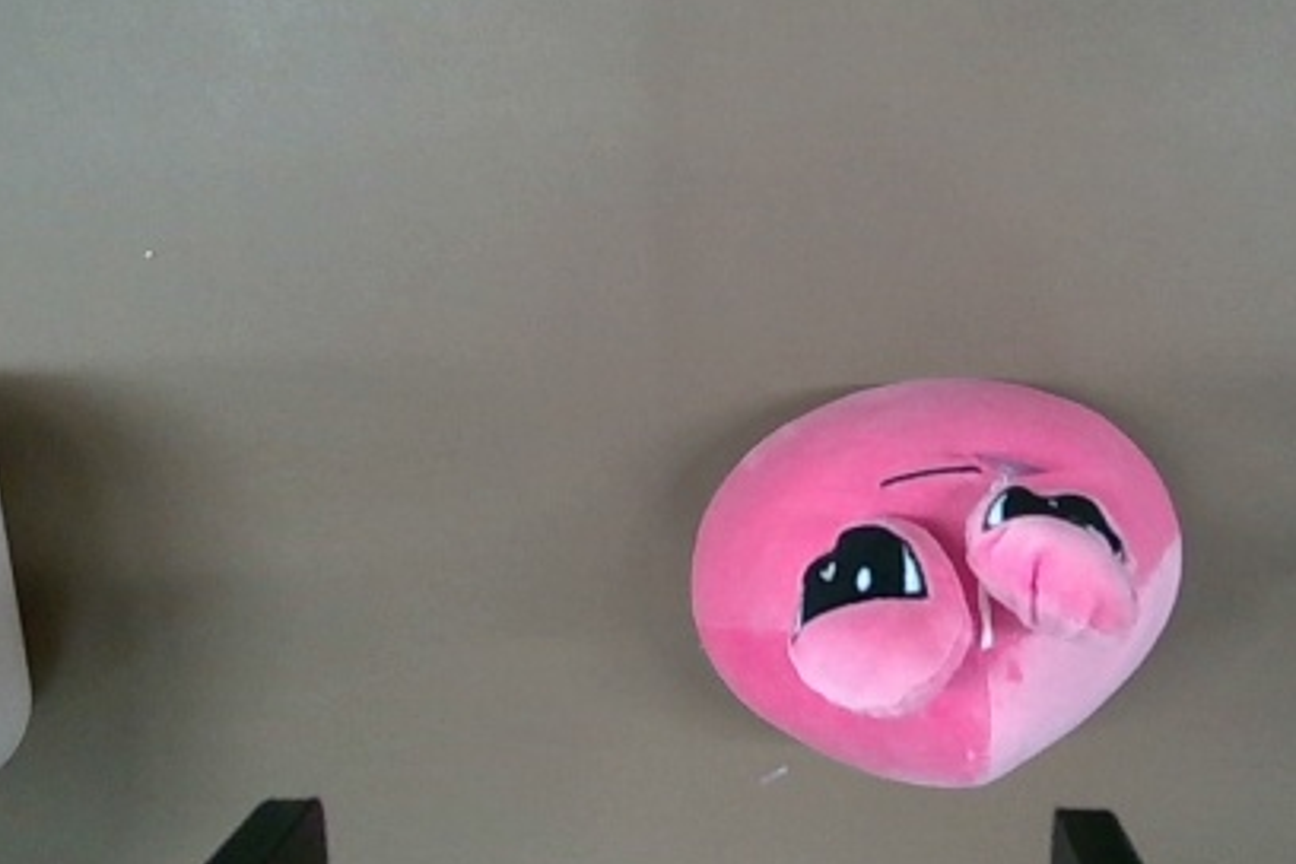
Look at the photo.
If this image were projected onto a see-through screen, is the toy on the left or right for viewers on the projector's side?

right

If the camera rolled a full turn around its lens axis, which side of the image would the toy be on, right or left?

right

